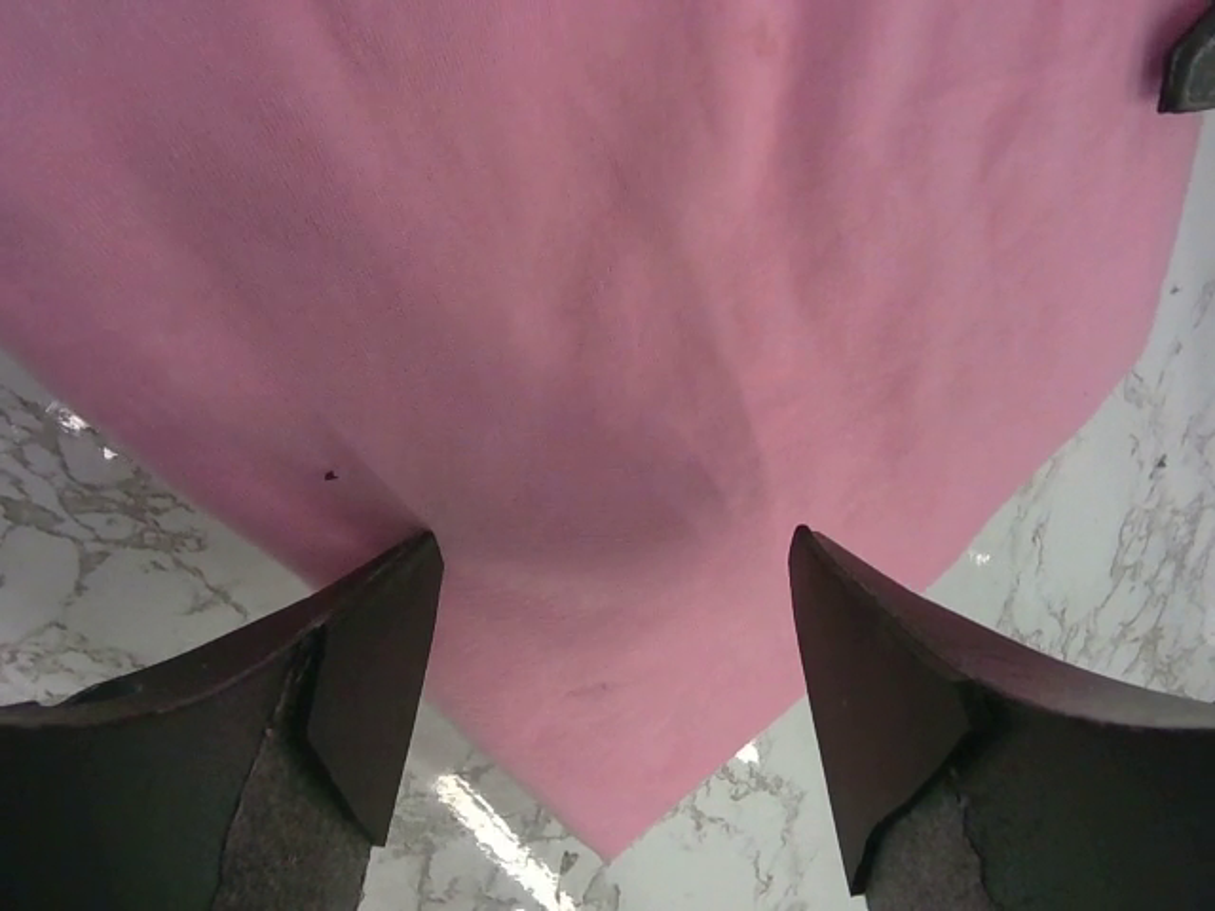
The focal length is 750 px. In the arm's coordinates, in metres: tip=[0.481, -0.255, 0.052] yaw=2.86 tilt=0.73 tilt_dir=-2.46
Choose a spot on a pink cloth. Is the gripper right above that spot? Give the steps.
Pink cloth: pixel (621, 289)
Going straight down, the gripper lands at: (573, 520)
Offset right in the picture ≈ 0.010 m
Offset up in the picture ≈ 0.050 m
Picture right, in the arm's axes = (cos(yaw), sin(yaw)) = (cos(2.86), sin(2.86)) = (-0.961, 0.278)
Picture up, in the arm's axes = (-sin(yaw), cos(yaw)) = (-0.278, -0.961)
Move = offset right × picture right + offset up × picture up = 0.010 × (-0.961, 0.278) + 0.050 × (-0.278, -0.961) = (-0.024, -0.045) m
Goal = tip + move = (0.481, -0.255) + (-0.024, -0.045) = (0.457, -0.300) m
Distance to move = √((-0.024)² + (-0.045)²) = 0.051 m
Lined up (within 0.02 m)? 0.051 ≥ 0.02, so no
